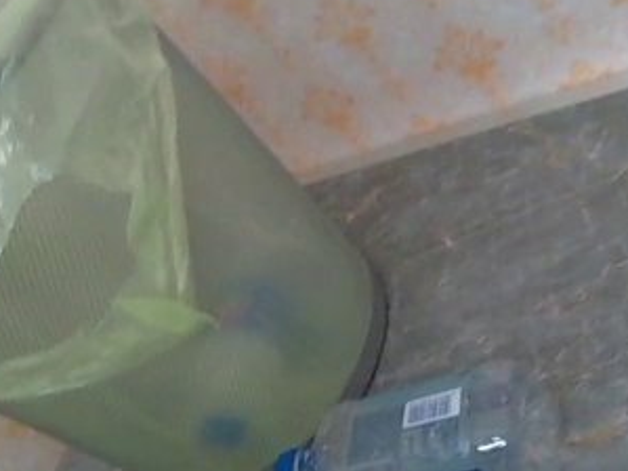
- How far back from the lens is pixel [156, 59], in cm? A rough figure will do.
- The camera is 41 cm from pixel [156, 59].
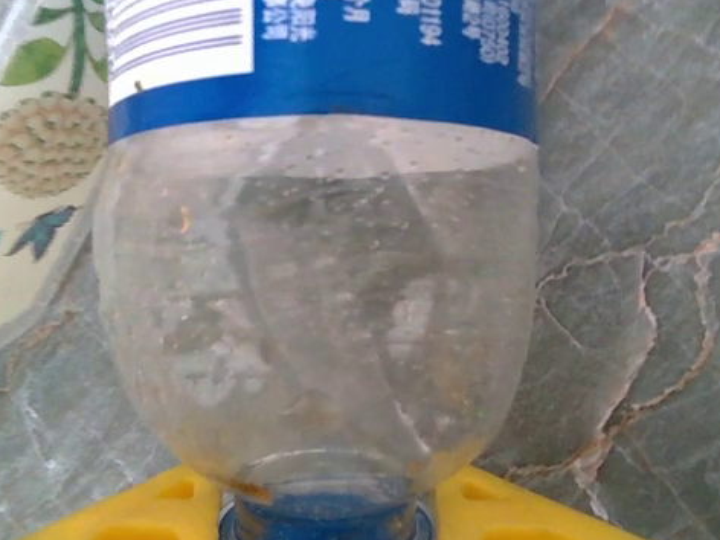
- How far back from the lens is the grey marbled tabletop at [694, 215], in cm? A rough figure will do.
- The camera is 10 cm from the grey marbled tabletop at [694, 215].
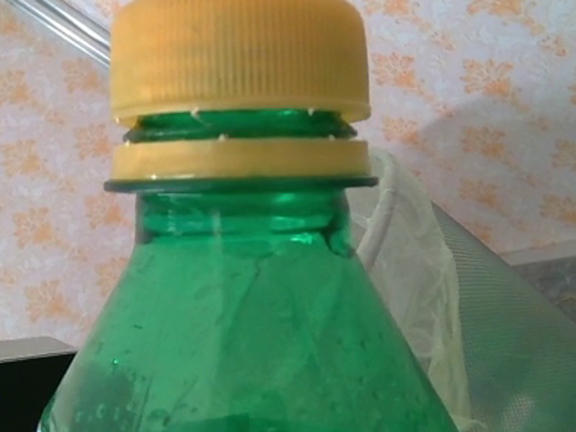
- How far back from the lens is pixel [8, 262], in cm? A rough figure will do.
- The camera is 70 cm from pixel [8, 262].
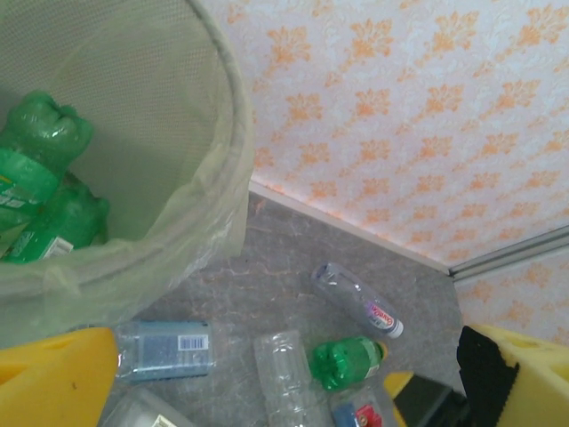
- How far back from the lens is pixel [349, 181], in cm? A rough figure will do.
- The camera is 62 cm from pixel [349, 181].
